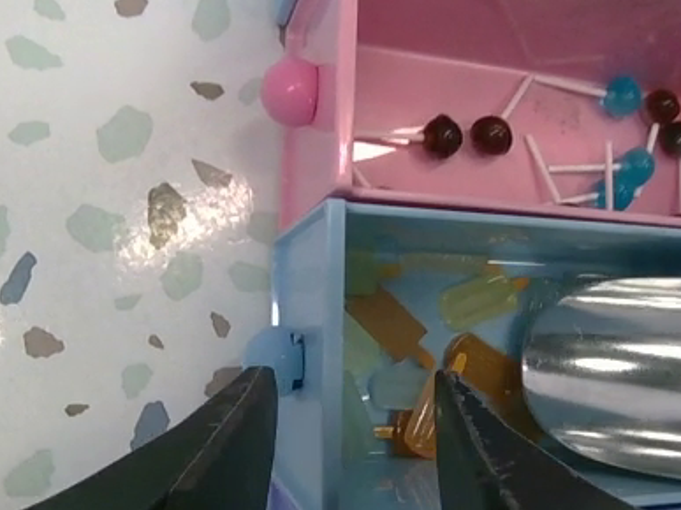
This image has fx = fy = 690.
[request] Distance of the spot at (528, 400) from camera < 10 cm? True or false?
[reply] false
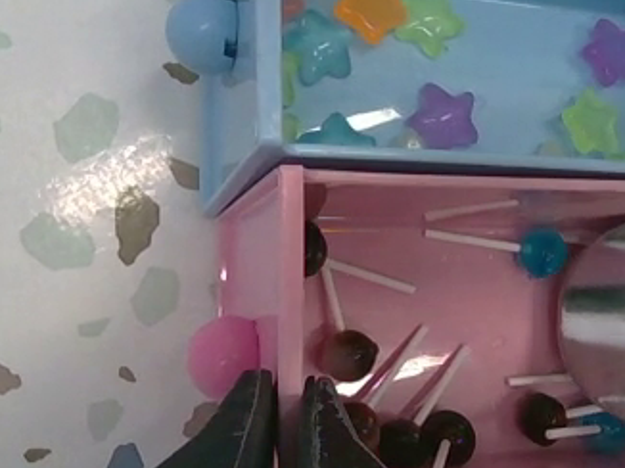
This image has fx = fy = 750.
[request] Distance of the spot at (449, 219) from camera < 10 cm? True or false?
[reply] false
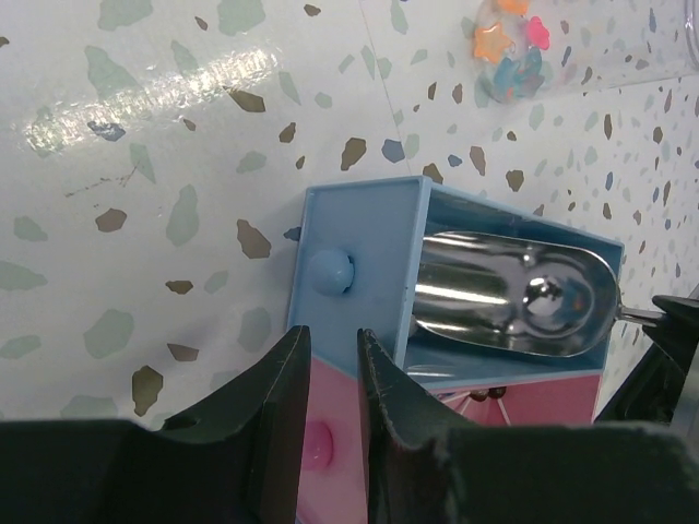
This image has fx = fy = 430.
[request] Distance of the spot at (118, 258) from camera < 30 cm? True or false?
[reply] true
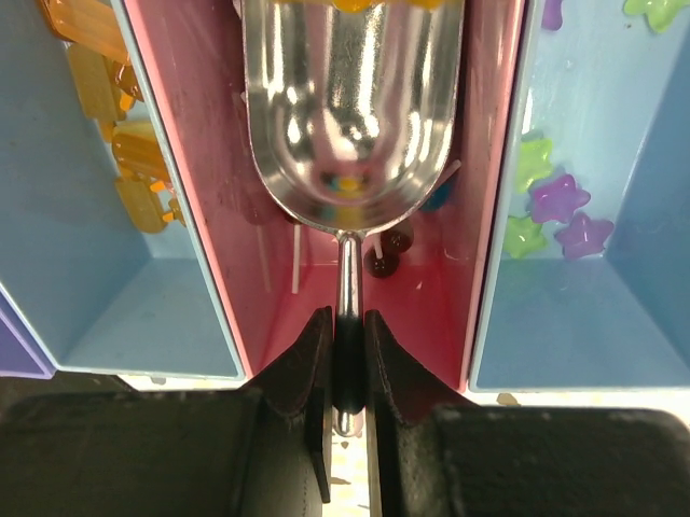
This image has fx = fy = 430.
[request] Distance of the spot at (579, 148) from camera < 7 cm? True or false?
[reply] false
